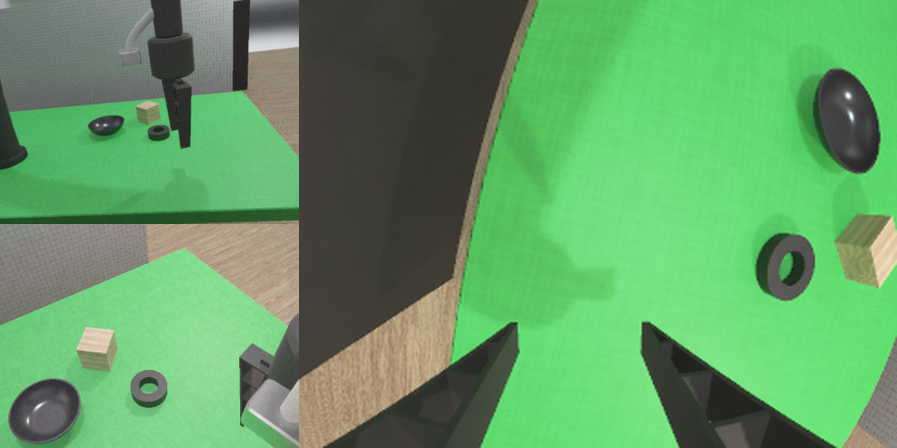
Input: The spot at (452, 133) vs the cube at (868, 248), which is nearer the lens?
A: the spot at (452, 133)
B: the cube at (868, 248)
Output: B
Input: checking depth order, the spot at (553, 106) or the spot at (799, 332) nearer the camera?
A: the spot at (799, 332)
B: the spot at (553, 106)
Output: B
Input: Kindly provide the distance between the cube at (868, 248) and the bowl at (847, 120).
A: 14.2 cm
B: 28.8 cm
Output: A
